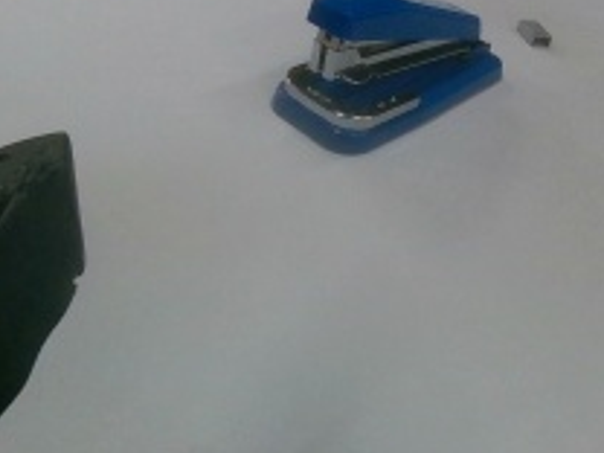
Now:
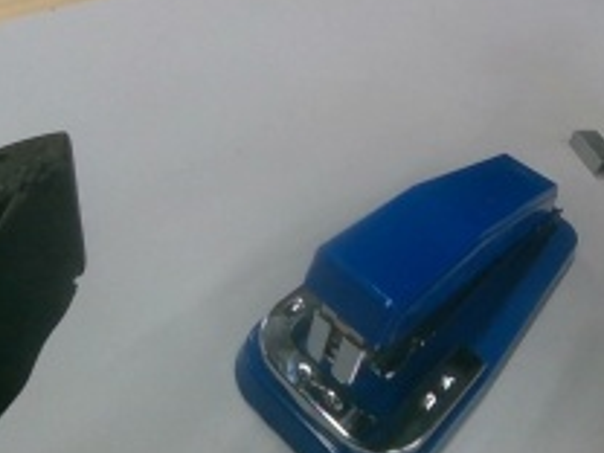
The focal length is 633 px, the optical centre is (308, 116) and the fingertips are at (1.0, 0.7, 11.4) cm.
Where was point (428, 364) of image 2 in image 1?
[382, 89]
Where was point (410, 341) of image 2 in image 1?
[370, 67]
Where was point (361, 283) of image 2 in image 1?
[334, 7]
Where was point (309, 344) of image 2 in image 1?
[310, 65]
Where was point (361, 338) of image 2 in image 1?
[336, 41]
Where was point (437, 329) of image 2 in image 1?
[389, 71]
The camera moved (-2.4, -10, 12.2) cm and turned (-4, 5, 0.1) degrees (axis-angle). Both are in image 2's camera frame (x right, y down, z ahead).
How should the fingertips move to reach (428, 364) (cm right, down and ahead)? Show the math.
Same point in image 1: (382, 89)
Lens distortion: small
Without the rotation = (382, 89) rotated by (4, -5, -0.1) degrees = (327, 45)
Disparity in y = 45 - 364 = -319 px
Pixels from centre = 45 - 116 = -71 px
Depth = (focal length · move down - pixels from centre · move ahead) / disparity = (633 · (-10) - (-71) · 12.2) / (-319) = (-6330 - (-866.2)) / (-319) = -5463.8 / (-319) = 17.1 cm
Right of the camera = (x - centre x) · depth / focal length = (428 - 308) · 17.1 / 633 = 3.2 cm
Down from the camera = (y - centre y) · depth / focal length = (364 - 116) · 17.1 / 633 = 6.7 cm
Offset = (right, down, depth) - fingertips = (3.2, 6.7, 17.1) - (1.0, 0.7, 11.4) = (2.2, 6.0, 5.7) cm
Between the fingers? no
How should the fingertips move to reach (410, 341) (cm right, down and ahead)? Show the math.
Same point in image 1: (370, 67)
Lens distortion: small
Without the rotation = (370, 67) rotated by (4, -5, -0.1) degrees = (315, 22)
Disparity in y = 22 - 341 = -319 px
Pixels from centre = 22 - 116 = -94 px
Depth = (focal length · move down - pixels from centre · move ahead) / disparity = (633 · (-10) - (-94) · 12.2) / (-319) = (-6330 - (-1146.8)) / (-319) = -5183.2 / (-319) = 16.2 cm
Right of the camera = (x - centre x) · depth / focal length = (410 - 308) · 16.2 / 633 = 2.6 cm
Down from the camera = (y - centre y) · depth / focal length = (341 - 116) · 16.2 / 633 = 5.8 cm
Offset = (right, down, depth) - fingertips = (2.6, 5.8, 16.2) - (1.0, 0.7, 11.4) = (1.6, 5.1, 4.8) cm
Between the fingers? no
